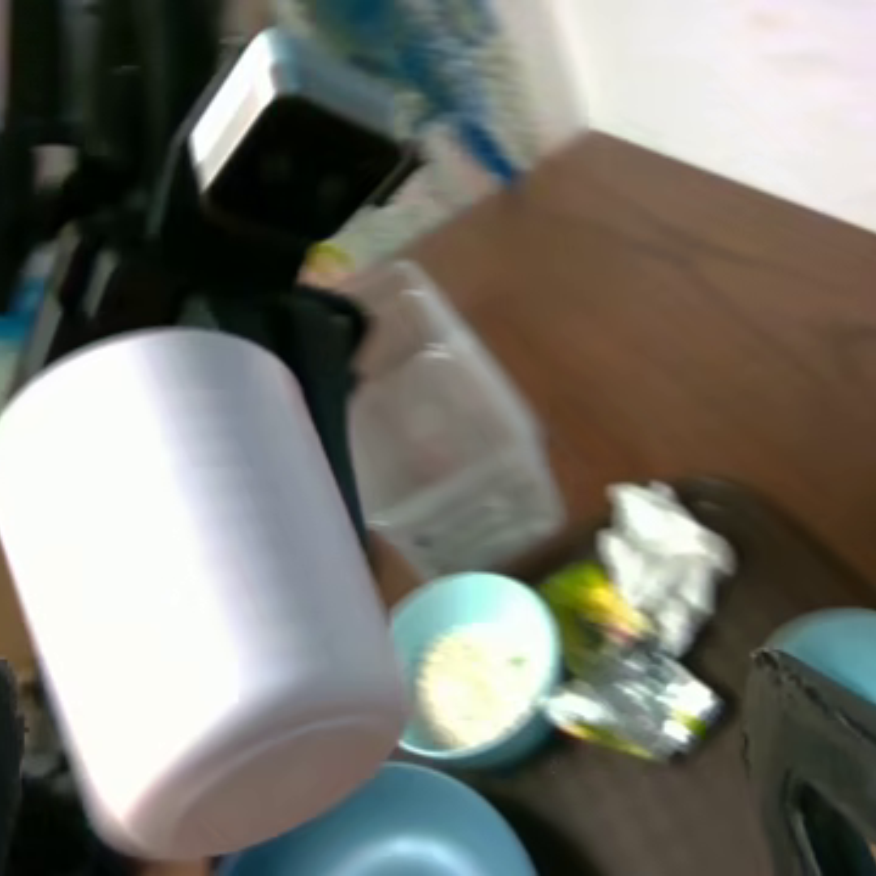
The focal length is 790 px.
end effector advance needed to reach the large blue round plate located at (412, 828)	23 centimetres
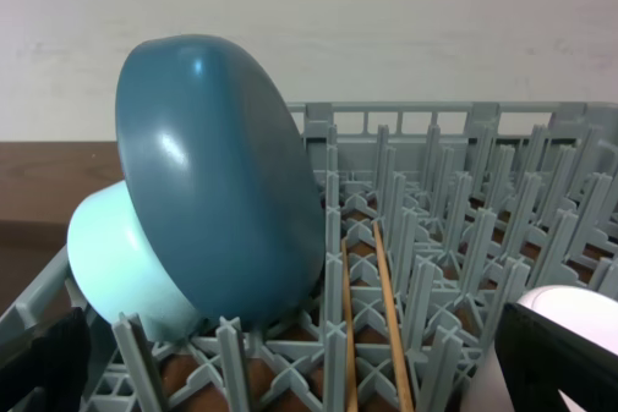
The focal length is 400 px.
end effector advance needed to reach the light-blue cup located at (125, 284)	11 centimetres
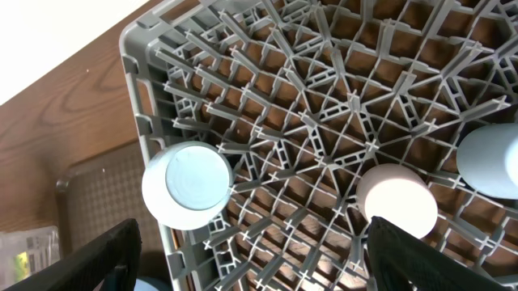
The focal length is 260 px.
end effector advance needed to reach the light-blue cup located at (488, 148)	14 centimetres
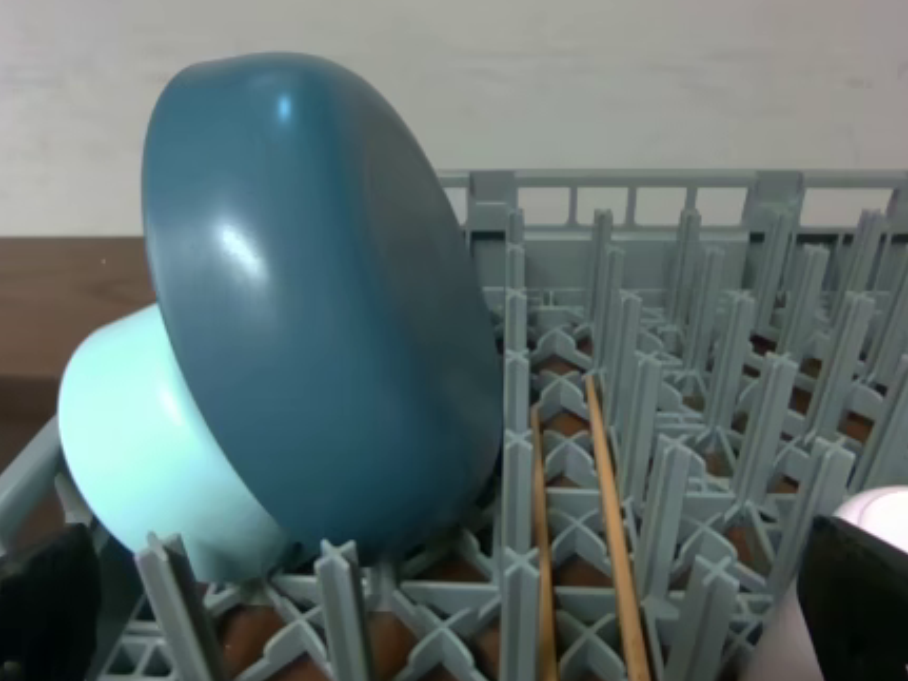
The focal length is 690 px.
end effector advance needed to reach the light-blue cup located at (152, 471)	11 centimetres
